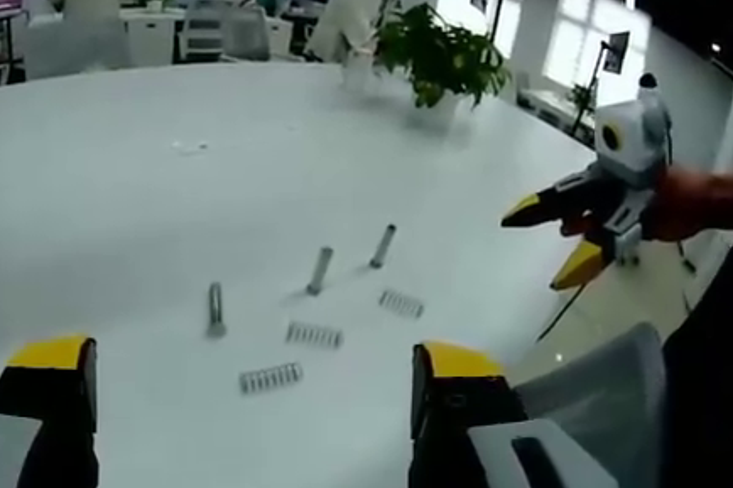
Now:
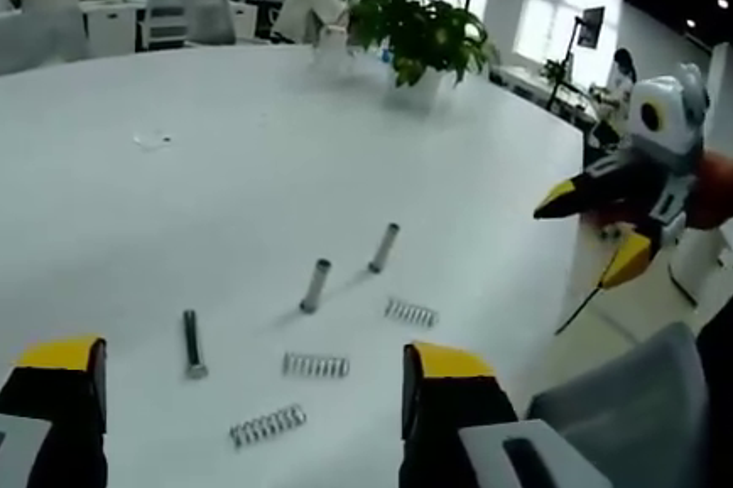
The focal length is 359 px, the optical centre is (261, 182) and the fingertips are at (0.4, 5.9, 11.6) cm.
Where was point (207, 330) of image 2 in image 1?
[228, 299]
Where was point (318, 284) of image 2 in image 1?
[322, 268]
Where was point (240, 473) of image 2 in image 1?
[246, 417]
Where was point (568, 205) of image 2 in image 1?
[534, 215]
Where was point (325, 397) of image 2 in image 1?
[321, 361]
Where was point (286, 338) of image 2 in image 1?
[292, 311]
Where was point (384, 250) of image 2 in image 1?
[383, 248]
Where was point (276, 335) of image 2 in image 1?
[284, 308]
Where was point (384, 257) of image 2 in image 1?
[383, 254]
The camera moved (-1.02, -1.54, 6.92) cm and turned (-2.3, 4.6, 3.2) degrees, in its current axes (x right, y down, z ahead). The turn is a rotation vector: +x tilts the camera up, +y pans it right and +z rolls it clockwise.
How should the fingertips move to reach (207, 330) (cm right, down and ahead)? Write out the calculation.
Match in image 1: (228, 299)
Lens distortion: too large to triangulate
Depth ≈ 27.7 cm
Right of the camera ≈ -4.5 cm
Down from the camera ≈ 12.2 cm
Offset = (right, down, depth) - fingertips = (-4.5, 12.2, 27.7) - (0.4, 5.9, 11.6) = (-4.9, 6.3, 16.1) cm
Would closing now pinch that exact spot? no
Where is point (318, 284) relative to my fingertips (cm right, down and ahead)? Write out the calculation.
Match in image 1: (322, 268)
Lens distortion: small
Without the rotation = (322, 268) rotated by (2.3, -4.6, -3.2) degrees = (296, 249)
Parallax in y = 249 - 284 = -35 px
Pixels from centre = 249 - 182 = 67 px
Depth = (focal length × move down - pixels from centre × move ahead) / parallax = (359 × (-1.54) - 67 × 6.92) / (-35) = (-552.86 - 463.64) / (-35) = -1016.5 / (-35) = 29.0 cm
Right of the camera ≈ 4.8 cm
Down from the camera ≈ 8.6 cm
Offset = (right, down, depth) - fingertips = (4.8, 8.6, 29.0) - (0.4, 5.9, 11.6) = (4.4, 2.7, 17.4) cm
Would closing now pinch that exact spot? no
